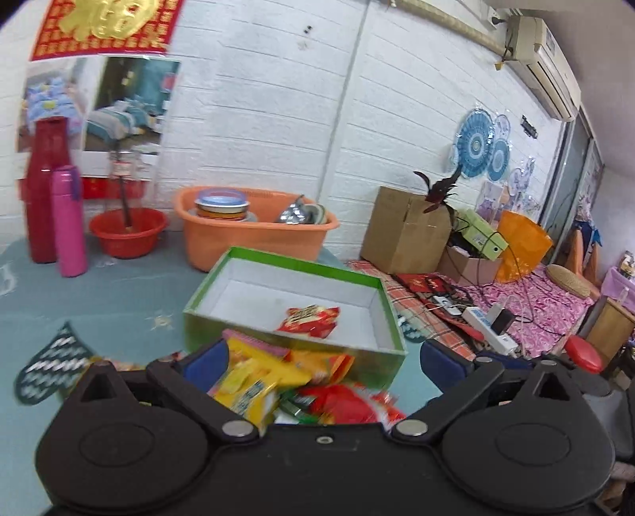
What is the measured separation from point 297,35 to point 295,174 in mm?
381

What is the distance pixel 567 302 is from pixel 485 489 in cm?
169.6

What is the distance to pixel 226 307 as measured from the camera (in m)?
0.449

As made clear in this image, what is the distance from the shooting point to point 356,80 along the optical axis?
0.684 meters

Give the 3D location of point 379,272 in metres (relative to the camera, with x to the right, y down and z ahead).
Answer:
(0.166, -0.001, 0.912)

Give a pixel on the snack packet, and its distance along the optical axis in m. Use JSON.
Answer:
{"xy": [309, 320], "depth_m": 0.409}

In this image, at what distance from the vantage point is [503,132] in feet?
3.543

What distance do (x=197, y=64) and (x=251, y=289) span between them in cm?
51.4

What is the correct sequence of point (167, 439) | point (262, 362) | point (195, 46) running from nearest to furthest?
point (167, 439), point (262, 362), point (195, 46)

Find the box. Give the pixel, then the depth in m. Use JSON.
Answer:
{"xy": [301, 264], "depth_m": 0.514}

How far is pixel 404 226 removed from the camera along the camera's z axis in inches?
32.94

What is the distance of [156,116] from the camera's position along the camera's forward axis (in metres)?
0.492

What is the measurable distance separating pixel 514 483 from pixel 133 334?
1.409 ft

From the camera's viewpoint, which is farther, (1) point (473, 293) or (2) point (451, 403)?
(1) point (473, 293)

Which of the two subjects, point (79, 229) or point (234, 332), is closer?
point (234, 332)

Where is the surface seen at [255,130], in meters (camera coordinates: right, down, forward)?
(-0.170, -0.343, 0.644)

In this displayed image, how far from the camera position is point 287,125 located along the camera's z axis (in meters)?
0.675

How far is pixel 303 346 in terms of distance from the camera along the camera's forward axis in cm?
33.1

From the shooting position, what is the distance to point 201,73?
0.506 meters
